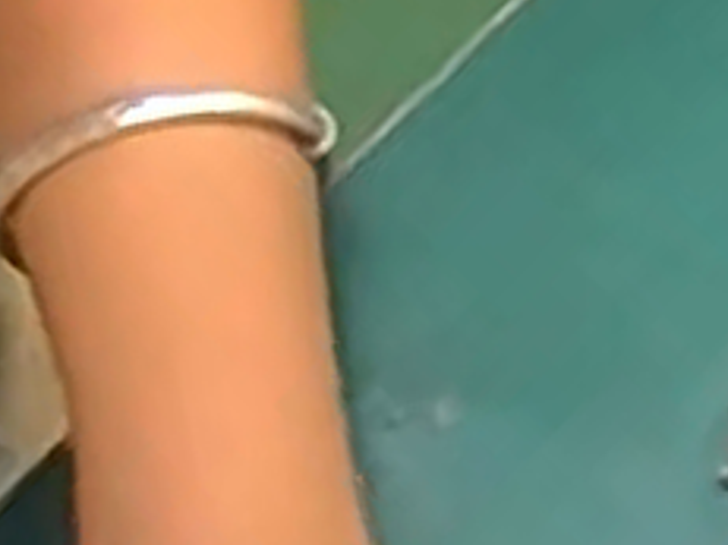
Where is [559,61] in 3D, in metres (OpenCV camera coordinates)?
(0.039, -0.042, 0.419)

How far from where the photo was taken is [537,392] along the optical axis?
39.5 centimetres

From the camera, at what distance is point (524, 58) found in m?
0.420

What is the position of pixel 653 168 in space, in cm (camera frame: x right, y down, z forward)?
(5.7, -2.0, 41.2)

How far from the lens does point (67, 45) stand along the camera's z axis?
1.187ft

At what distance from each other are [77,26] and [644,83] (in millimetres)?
118

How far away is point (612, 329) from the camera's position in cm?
40.1

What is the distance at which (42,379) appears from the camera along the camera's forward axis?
1.517 ft

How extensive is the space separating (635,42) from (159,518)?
6.12 inches

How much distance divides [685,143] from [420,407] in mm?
75

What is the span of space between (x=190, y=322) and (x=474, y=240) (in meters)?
0.088

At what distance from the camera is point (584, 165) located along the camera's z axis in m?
0.413

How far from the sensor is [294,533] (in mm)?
320

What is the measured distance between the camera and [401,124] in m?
0.414

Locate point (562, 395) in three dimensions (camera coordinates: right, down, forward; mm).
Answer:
(37, 23, 395)

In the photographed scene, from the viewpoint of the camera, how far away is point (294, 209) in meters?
0.358
